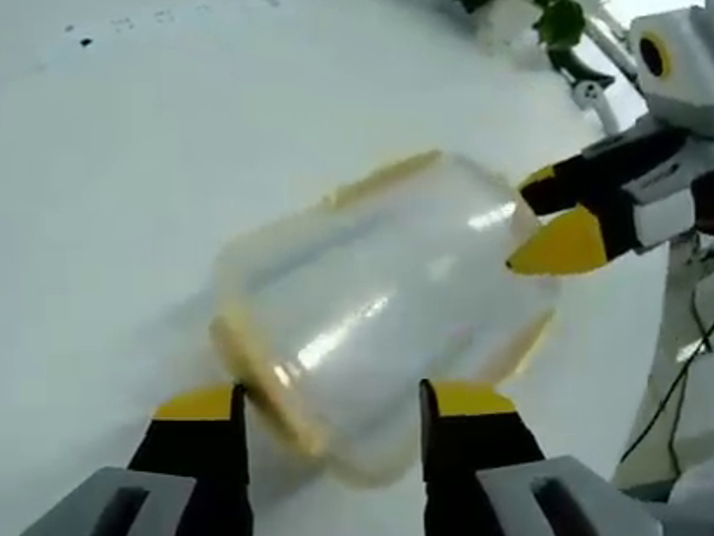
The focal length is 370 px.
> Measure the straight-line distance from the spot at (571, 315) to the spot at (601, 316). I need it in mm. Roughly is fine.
59 mm
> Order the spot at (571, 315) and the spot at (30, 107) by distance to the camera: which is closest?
The spot at (30, 107)
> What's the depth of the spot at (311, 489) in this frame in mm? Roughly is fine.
168 mm
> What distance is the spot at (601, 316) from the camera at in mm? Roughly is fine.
325 mm
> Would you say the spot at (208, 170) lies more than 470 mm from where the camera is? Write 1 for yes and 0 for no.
0
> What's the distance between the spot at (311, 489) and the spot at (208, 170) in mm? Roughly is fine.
196 mm
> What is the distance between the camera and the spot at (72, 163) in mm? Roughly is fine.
173 mm
